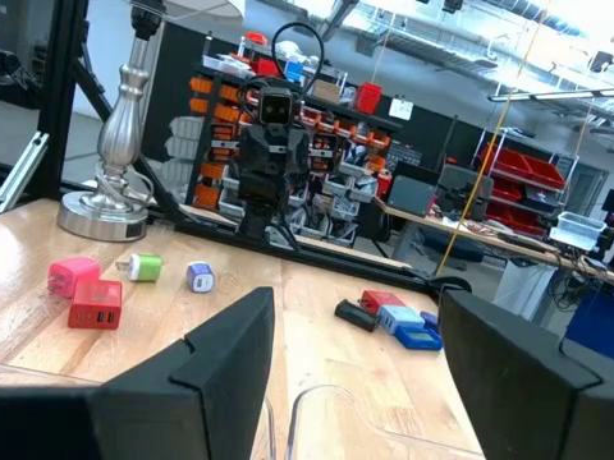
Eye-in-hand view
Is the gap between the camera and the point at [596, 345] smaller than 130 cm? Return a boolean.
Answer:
False
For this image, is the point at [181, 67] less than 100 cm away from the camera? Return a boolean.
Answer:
False
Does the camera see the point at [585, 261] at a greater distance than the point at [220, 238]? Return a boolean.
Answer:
True
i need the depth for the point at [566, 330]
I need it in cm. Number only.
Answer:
293
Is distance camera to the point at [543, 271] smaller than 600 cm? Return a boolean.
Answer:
True
